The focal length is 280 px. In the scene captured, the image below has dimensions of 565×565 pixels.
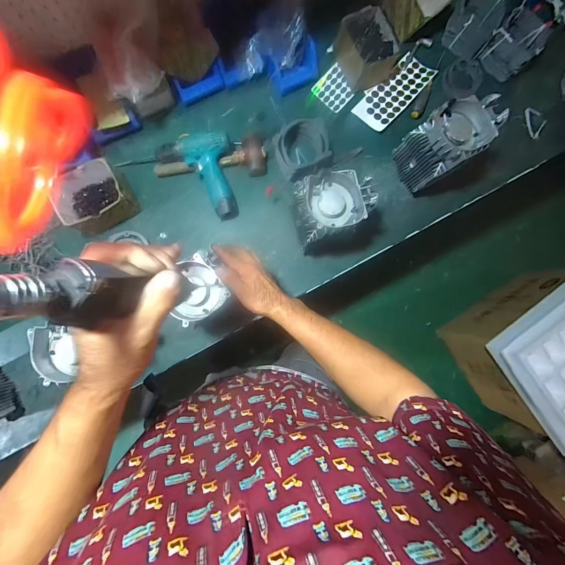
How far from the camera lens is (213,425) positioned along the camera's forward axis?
1.014 ft

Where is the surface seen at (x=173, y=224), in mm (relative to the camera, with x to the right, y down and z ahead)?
(-288, -154, 740)

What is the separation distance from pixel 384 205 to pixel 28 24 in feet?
2.916

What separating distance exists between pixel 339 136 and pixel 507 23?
1.707 feet

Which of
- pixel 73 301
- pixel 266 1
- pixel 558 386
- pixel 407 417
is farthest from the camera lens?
pixel 558 386

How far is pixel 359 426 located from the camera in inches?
10.32

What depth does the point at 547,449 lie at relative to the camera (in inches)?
54.50

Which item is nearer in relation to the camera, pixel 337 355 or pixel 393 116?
pixel 337 355

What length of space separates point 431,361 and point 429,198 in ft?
3.414

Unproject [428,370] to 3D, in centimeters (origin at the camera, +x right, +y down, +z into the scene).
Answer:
(78.1, 47.0, 149.8)

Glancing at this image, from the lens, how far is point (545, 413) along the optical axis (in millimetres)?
963

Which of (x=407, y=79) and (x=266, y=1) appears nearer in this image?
(x=266, y=1)

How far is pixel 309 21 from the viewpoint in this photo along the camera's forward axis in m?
0.764

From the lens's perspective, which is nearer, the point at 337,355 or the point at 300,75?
the point at 337,355

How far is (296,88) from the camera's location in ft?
2.470

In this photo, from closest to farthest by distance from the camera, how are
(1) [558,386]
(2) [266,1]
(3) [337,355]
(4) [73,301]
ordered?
1. (4) [73,301]
2. (3) [337,355]
3. (2) [266,1]
4. (1) [558,386]

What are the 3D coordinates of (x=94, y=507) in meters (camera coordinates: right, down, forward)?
(-0.167, 0.200, 0.249)

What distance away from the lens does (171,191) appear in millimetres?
743

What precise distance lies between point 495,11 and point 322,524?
1.138 metres

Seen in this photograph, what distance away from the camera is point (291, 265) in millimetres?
745

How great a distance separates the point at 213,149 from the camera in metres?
0.667

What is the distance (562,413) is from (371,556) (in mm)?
1153

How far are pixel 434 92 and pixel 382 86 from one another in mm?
159
